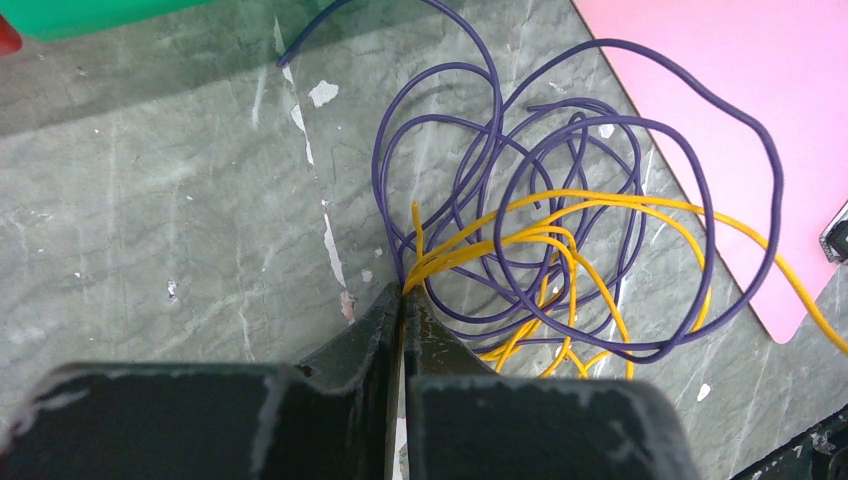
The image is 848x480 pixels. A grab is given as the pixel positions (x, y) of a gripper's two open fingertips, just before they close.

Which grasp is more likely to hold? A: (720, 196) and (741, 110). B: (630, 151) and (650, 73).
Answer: A

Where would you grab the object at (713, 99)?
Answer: [[708, 181], [726, 123]]

